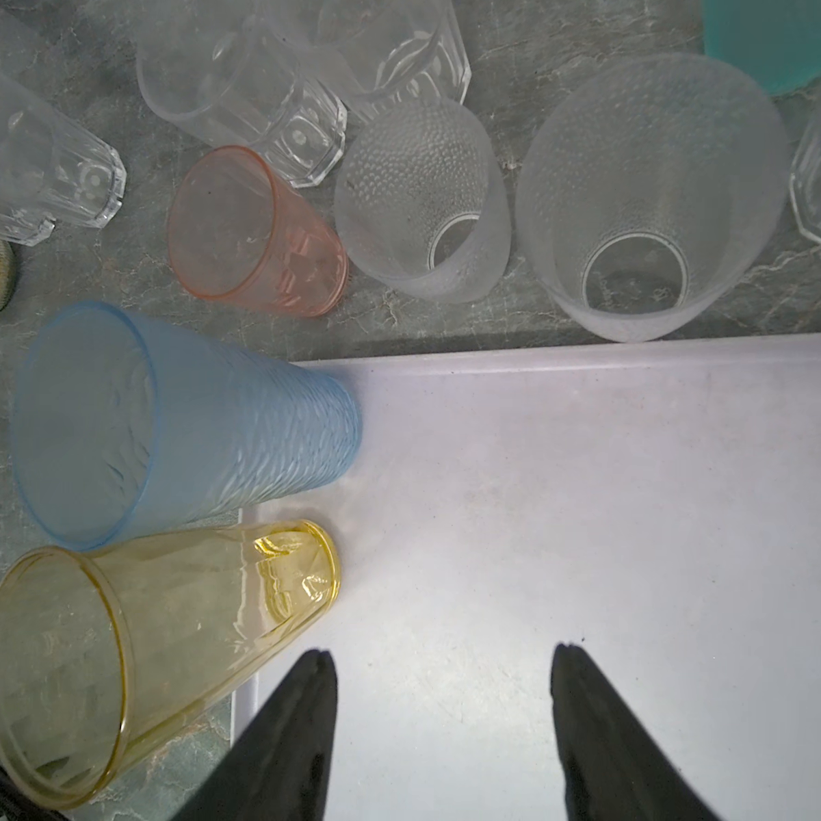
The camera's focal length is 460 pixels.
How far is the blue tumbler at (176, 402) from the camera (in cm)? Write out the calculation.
Physical size ≈ 6.9 cm
Endpoints: (157, 320), (204, 517)
Size in pixels = sqrt((204 - 157)^2 + (517 - 320)^2) = 203 px
Depth = focal length * physical size / size in pixels = 460 * 6.9 / 203 = 15.6 cm
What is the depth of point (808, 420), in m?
0.198
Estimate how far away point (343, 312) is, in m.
0.295
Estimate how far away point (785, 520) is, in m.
0.200
